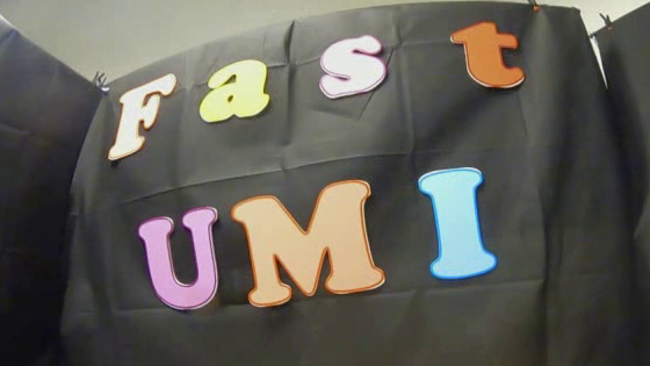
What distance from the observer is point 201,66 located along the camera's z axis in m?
1.206

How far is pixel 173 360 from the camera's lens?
0.924 meters

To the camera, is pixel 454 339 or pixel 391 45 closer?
pixel 454 339

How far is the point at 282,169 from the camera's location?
1015 mm

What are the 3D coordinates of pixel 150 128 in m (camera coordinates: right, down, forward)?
(-0.559, -0.241, 1.134)

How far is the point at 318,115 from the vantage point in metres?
1.051

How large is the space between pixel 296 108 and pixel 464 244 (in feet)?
2.036

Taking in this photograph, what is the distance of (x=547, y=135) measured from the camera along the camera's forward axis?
846 millimetres

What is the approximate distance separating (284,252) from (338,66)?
0.609 m

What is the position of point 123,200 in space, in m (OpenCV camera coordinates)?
(-0.645, 0.002, 1.111)

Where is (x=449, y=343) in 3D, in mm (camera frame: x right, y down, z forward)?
(285, 412, 771)

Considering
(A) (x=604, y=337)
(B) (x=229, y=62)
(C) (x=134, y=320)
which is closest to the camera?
(A) (x=604, y=337)

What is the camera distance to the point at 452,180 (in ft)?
2.930

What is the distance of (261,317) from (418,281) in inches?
16.11

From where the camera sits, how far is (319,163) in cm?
99.0

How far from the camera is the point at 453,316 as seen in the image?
2.594 feet

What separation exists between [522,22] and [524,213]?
71.4 cm

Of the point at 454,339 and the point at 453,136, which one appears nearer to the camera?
the point at 454,339

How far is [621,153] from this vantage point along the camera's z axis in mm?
808

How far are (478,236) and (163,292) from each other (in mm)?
871

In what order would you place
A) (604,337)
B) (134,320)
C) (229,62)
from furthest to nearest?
(229,62) > (134,320) > (604,337)

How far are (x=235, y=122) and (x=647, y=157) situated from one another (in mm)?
1128

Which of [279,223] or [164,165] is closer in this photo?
[279,223]
